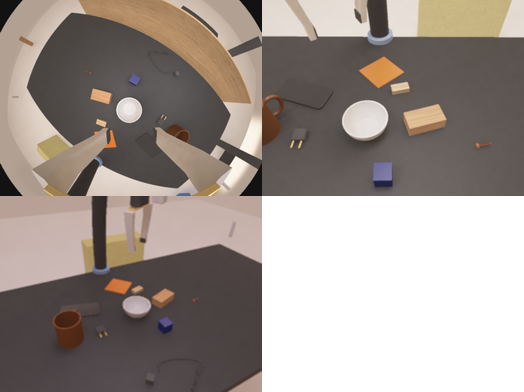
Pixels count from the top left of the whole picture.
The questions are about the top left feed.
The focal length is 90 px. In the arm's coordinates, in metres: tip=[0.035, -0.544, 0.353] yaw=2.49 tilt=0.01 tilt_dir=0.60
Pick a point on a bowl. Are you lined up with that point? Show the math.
Bowl: pixel (129, 109)
Going straight down, the gripper lands at: (131, 109)
Offset right in the image ≈ -0.011 m
Offset up in the image ≈ -0.002 m
Image right, in the arm's axes = (cos(yaw), sin(yaw)) = (cos(2.49), sin(2.49)) = (-0.795, 0.606)
Image up, in the arm's axes = (-sin(yaw), cos(yaw)) = (-0.606, -0.795)
Move = offset right × image right + offset up × image up = -0.011 × (-0.795, 0.606) + (-0.002) × (-0.606, -0.795) = (0.010, -0.005) m
Goal = tip + move = (0.035, -0.544) + (0.010, -0.005) = (0.045, -0.549) m
Distance to move = √(0.010² + (-0.005)²) = 0.011 m
Lined up (within 0.02 m)? 0.011 < 0.02, so yes
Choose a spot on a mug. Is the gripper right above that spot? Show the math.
Mug: pixel (176, 129)
Going straight down, the gripper lands at: (131, 109)
Offset right in the image ≈ 0.199 m
Offset up in the image ≈ -0.090 m
Image right, in the arm's axes = (cos(yaw), sin(yaw)) = (cos(2.49), sin(2.49)) = (-0.795, 0.606)
Image up, in the arm's axes = (-sin(yaw), cos(yaw)) = (-0.606, -0.795)
Move = offset right × image right + offset up × image up = 0.199 × (-0.795, 0.606) + (-0.090) × (-0.606, -0.795) = (-0.104, 0.192) m
Goal = tip + move = (0.035, -0.544) + (-0.104, 0.192) = (-0.069, -0.352) m
Distance to move = √((-0.104)² + 0.192²) = 0.218 m
Lined up (within 0.02 m)? 0.218 ≥ 0.02, so no
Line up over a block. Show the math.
Block: pixel (134, 79)
Going straight down, the gripper lands at: (131, 109)
Offset right in the image ≈ 0.013 m
Offset up in the image ≈ 0.131 m
Image right, in the arm's axes = (cos(yaw), sin(yaw)) = (cos(2.49), sin(2.49)) = (-0.795, 0.606)
Image up, in the arm's axes = (-sin(yaw), cos(yaw)) = (-0.606, -0.795)
Move = offset right × image right + offset up × image up = 0.013 × (-0.795, 0.606) + 0.131 × (-0.606, -0.795) = (-0.090, -0.096) m
Goal = tip + move = (0.035, -0.544) + (-0.090, -0.096) = (-0.055, -0.640) m
Distance to move = √((-0.090)² + (-0.096)²) = 0.132 m
Lined up to begin with (within 0.02 m)? 0.132 ≥ 0.02, so no
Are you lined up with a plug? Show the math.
Plug: pixel (161, 121)
Going straight down, the gripper lands at: (131, 109)
Offset right in the image ≈ 0.140 m
Offset up in the image ≈ -0.057 m
Image right, in the arm's axes = (cos(yaw), sin(yaw)) = (cos(2.49), sin(2.49)) = (-0.795, 0.606)
Image up, in the arm's axes = (-sin(yaw), cos(yaw)) = (-0.606, -0.795)
Move = offset right × image right + offset up × image up = 0.140 × (-0.795, 0.606) + (-0.057) × (-0.606, -0.795) = (-0.077, 0.130) m
Goal = tip + move = (0.035, -0.544) + (-0.077, 0.130) = (-0.042, -0.414) m
Distance to move = √((-0.077)² + 0.130²) = 0.151 m
Lined up (within 0.02 m)? 0.151 ≥ 0.02, so no
